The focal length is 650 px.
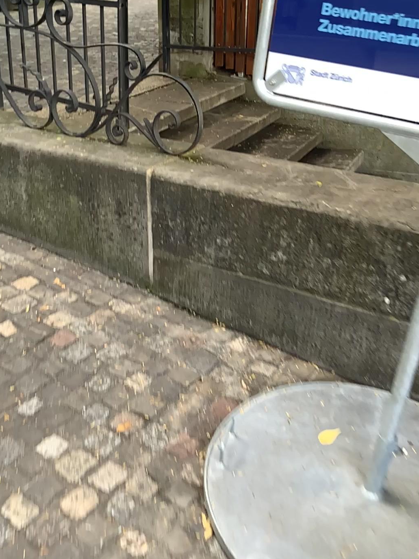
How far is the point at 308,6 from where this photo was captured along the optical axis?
1.43m

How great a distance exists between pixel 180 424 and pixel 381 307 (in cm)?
77

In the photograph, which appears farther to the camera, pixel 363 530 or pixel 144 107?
pixel 144 107

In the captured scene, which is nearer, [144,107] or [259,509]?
[259,509]

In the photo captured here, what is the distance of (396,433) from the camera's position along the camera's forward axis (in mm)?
2064

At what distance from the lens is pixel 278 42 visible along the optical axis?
59.6 inches

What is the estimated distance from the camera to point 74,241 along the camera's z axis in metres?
2.89

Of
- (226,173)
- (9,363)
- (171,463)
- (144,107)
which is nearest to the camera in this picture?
(171,463)

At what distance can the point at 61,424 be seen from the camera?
80.1 inches

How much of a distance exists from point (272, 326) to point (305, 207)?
49cm

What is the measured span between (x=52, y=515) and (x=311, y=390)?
3.10 feet

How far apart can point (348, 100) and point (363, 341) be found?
106 cm

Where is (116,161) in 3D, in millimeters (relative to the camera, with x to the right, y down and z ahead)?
(-380, -481, 2621)

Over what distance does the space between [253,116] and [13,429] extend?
11.1 ft

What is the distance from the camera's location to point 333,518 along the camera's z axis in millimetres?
1771

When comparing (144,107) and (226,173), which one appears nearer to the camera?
(226,173)

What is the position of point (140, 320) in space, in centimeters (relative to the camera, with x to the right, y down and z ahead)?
(-27, 16, 259)

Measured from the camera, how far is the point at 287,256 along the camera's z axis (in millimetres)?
2328

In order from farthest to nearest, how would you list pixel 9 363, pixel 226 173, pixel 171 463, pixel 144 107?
pixel 144 107
pixel 226 173
pixel 9 363
pixel 171 463

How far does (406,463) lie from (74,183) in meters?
1.69

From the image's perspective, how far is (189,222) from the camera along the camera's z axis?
98.8 inches

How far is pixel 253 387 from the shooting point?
228 centimetres

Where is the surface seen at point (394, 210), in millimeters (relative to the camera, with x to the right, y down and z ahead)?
(611, -229, 2158)
